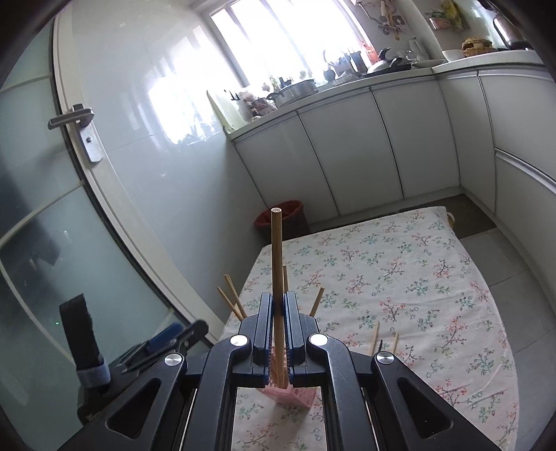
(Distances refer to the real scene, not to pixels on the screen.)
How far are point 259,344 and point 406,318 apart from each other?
35.6cm

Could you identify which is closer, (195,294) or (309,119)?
(195,294)

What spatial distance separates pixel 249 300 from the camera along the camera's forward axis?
1.846 ft

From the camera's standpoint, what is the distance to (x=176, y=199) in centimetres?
66.5

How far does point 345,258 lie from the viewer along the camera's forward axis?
53.3cm

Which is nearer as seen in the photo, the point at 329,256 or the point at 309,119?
the point at 329,256

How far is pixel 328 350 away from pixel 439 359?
12.22 inches

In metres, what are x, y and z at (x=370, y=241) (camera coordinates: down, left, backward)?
(-0.006, -0.245, -0.540)

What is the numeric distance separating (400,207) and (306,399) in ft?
3.74

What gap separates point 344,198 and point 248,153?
590mm

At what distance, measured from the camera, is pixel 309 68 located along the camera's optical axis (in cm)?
120.8

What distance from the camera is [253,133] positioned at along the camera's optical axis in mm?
1036

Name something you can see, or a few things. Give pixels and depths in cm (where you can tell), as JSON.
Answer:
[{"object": "handle", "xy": [74, 116]}, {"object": "holder", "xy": [295, 396], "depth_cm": 23.7}]

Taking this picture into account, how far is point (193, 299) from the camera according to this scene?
19.86 inches

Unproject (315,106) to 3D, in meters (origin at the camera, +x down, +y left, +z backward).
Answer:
(-0.677, -0.179, -0.885)

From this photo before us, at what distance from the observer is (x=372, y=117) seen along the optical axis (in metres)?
0.85

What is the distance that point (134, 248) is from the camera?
0.38m

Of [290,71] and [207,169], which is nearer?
[207,169]
